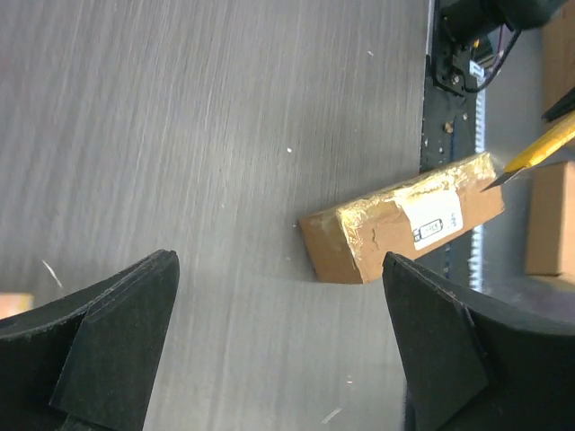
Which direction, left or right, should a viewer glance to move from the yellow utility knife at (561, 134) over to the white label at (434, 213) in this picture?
Left.
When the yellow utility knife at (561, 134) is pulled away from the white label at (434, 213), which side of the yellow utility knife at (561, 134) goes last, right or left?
Left.
